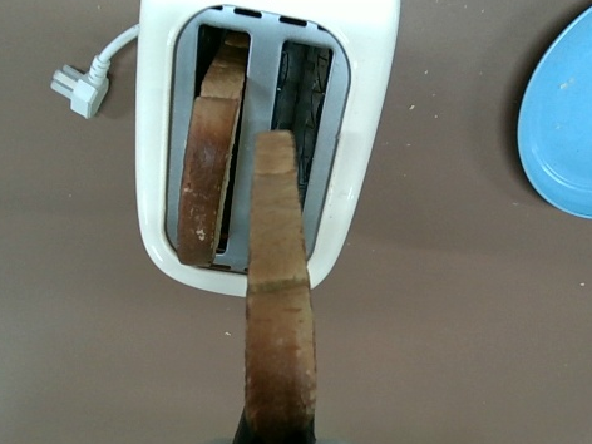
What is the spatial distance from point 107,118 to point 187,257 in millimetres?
216

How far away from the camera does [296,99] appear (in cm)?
26.0

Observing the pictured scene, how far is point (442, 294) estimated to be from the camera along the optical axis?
0.498 m

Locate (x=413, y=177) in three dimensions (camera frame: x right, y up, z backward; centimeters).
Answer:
(10.6, 4.0, -43.9)

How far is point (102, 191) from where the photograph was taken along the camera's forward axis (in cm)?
45.0

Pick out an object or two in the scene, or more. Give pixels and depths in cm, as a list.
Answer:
- held slice [277,305]: 12.3 cm

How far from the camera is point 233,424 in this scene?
595 mm

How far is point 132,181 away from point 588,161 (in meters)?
0.406

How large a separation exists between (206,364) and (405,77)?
0.371 meters

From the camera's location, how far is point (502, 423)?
1.932 feet

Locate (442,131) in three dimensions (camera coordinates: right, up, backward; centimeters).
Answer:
(12.6, 7.8, -41.8)

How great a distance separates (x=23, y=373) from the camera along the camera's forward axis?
55.8cm

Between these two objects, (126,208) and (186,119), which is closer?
(186,119)

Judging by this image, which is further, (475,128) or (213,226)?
(475,128)

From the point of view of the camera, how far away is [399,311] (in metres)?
0.510

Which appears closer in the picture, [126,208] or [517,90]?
[517,90]

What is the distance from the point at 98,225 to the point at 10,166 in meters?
0.089

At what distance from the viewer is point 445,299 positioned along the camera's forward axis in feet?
1.646
